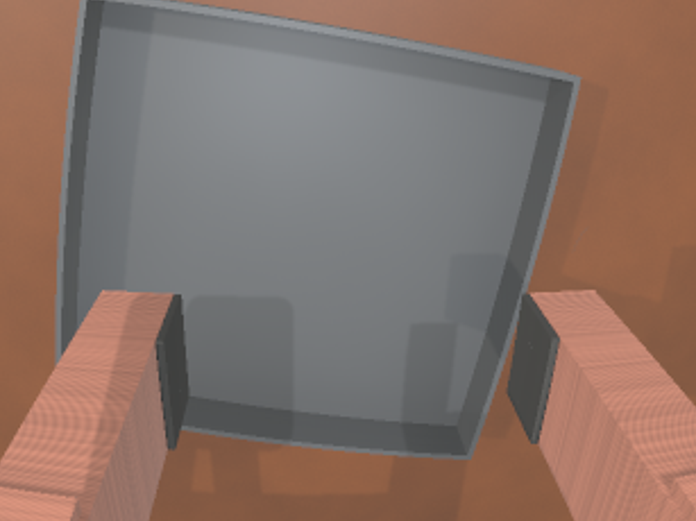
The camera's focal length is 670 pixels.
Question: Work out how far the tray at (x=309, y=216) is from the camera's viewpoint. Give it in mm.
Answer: The tray at (x=309, y=216) sits about 216mm away.

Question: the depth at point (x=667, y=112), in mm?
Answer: Approximately 217mm.

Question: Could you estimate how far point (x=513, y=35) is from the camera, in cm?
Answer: Maybe 20.2cm.

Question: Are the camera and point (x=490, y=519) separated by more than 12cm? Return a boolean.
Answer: True

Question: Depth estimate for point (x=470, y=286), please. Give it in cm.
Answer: I'd say 23.1cm.

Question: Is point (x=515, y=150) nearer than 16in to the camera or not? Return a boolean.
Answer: True

